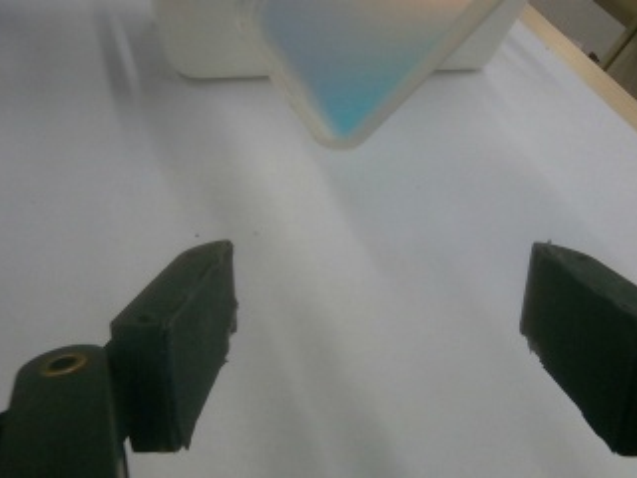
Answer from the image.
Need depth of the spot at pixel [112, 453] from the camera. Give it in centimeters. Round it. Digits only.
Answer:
5
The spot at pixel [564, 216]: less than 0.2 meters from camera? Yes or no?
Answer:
No
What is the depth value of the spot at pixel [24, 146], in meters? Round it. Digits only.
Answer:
0.23
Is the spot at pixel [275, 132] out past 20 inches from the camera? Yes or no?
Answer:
No
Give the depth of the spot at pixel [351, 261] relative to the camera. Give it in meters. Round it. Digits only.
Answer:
0.23
